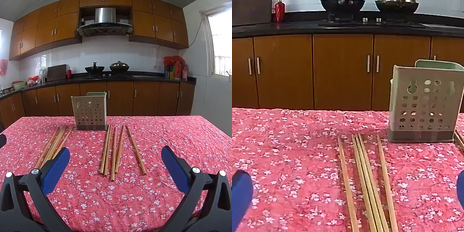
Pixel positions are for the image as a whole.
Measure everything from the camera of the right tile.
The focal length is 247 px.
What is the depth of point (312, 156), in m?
0.393
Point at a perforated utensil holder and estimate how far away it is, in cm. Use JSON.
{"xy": [424, 105], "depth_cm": 42.0}
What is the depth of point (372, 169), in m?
0.364
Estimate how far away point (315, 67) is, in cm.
150.8
